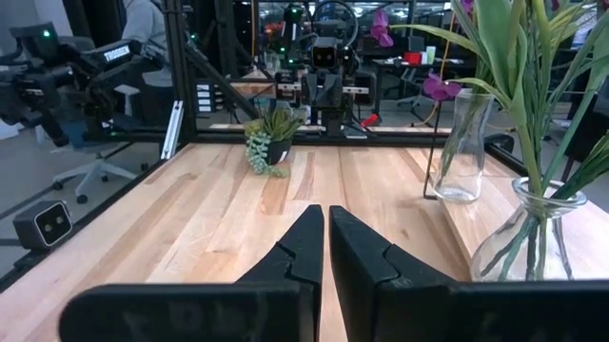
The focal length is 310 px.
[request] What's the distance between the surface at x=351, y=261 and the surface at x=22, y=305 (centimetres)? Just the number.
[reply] 38.9
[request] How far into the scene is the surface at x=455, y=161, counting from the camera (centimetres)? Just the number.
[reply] 42.4
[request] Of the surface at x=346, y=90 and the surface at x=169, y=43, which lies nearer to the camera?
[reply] surface at x=346, y=90
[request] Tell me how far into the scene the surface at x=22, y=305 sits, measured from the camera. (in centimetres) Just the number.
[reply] 30.4
